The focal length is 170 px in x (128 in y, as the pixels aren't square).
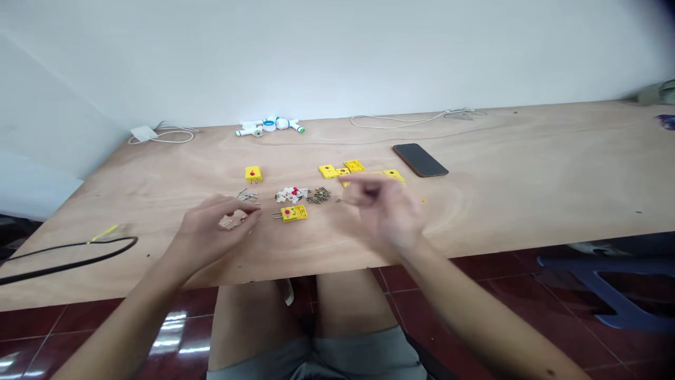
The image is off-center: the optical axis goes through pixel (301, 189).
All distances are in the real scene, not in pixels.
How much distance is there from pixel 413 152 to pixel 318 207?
1.099 ft

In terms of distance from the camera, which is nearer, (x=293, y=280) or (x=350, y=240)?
(x=350, y=240)

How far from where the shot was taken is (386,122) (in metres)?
0.58

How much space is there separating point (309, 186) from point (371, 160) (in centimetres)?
19.8

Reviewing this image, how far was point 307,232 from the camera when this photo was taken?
0.31m

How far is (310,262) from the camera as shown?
0.27 metres

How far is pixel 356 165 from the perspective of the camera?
417 mm

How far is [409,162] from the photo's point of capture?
16.70 inches

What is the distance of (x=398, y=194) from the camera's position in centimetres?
16.6

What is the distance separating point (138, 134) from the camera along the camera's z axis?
493 mm

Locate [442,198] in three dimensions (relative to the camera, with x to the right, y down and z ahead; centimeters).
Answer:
(30.4, 2.7, 35.8)

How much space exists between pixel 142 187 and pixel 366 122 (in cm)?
69.7

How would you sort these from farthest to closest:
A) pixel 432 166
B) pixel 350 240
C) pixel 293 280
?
pixel 293 280 → pixel 432 166 → pixel 350 240

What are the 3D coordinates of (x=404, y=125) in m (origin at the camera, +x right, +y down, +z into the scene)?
(0.350, -0.284, 0.562)

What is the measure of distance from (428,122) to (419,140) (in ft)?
0.51

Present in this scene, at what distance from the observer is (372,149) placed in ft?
1.54

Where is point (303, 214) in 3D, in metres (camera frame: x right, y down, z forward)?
(0.004, 0.066, 0.324)

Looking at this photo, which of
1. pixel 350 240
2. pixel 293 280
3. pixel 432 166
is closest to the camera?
pixel 350 240

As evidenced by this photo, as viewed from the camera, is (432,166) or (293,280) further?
(293,280)

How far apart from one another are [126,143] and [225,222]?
1.625 feet

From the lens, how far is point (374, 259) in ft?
0.89

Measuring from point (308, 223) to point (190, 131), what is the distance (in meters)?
0.53
